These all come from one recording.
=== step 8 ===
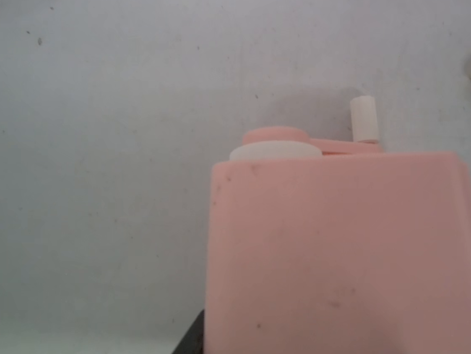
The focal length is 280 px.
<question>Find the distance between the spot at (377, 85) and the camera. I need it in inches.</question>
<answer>about 4.7 inches</answer>
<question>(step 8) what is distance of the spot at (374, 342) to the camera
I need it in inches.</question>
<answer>about 2.6 inches</answer>
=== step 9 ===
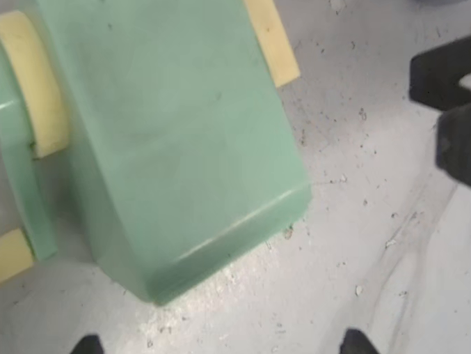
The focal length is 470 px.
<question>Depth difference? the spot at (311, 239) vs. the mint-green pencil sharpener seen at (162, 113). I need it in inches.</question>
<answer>about 3.7 inches</answer>
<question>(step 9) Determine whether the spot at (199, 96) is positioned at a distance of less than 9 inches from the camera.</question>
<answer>yes</answer>
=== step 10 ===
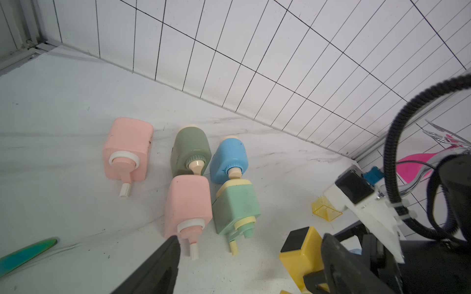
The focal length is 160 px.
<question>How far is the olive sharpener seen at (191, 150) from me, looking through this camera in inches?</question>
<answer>about 10.7 inches</answer>
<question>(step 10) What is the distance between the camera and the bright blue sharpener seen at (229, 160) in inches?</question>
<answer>about 11.9 inches</answer>
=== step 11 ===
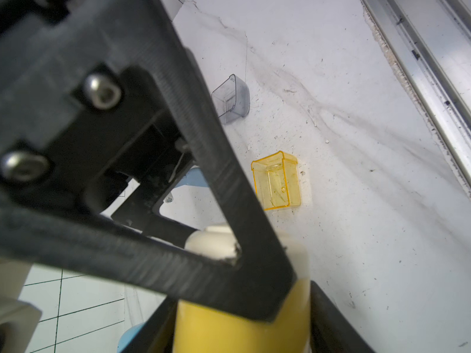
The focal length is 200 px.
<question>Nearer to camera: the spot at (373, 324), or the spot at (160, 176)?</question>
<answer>the spot at (160, 176)</answer>
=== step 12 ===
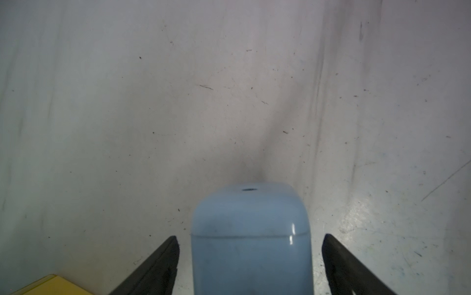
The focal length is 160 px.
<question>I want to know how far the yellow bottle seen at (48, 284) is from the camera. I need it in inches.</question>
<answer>about 5.7 inches</answer>
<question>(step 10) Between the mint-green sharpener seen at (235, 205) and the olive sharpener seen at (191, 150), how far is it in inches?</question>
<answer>about 4.3 inches</answer>
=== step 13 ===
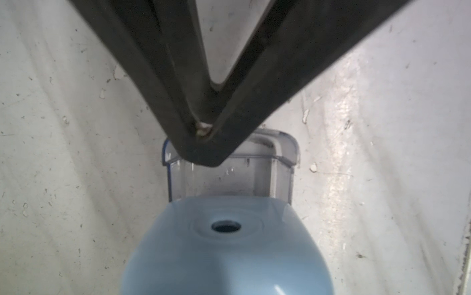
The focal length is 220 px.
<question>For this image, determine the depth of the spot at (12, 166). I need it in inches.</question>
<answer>about 4.9 inches</answer>
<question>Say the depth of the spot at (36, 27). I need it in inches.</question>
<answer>about 4.6 inches</answer>
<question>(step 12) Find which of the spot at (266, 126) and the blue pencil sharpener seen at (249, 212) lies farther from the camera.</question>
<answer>the spot at (266, 126)</answer>
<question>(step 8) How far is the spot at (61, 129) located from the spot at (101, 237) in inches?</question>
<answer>about 2.0 inches</answer>
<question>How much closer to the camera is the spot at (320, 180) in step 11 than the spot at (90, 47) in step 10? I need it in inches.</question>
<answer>8.0 inches</answer>
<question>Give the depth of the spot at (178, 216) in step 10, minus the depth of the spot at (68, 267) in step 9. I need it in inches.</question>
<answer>2.4 inches</answer>
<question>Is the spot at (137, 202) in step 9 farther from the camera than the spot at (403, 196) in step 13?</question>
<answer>no</answer>
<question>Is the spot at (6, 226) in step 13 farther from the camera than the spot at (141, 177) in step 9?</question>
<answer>yes</answer>
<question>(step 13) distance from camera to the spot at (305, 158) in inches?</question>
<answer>about 4.7 inches</answer>
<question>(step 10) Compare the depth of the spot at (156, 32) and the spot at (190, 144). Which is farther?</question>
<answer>the spot at (156, 32)</answer>
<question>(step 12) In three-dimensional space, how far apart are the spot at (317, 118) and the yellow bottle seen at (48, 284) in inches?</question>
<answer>about 10.7 inches</answer>
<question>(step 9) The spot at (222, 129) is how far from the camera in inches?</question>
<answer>about 4.3 inches</answer>
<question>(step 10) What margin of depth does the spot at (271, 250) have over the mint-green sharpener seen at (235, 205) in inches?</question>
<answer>about 2.7 inches</answer>
